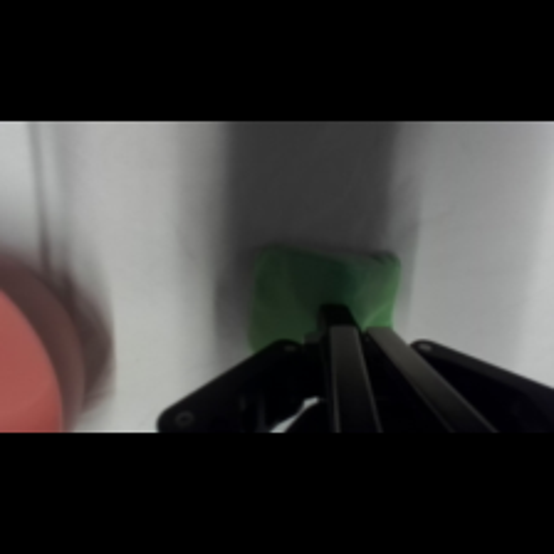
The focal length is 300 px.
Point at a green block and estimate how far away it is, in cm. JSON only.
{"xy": [290, 285], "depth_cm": 17.7}
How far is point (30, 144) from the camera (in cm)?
17.6
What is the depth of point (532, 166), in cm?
20.2
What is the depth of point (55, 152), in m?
0.18
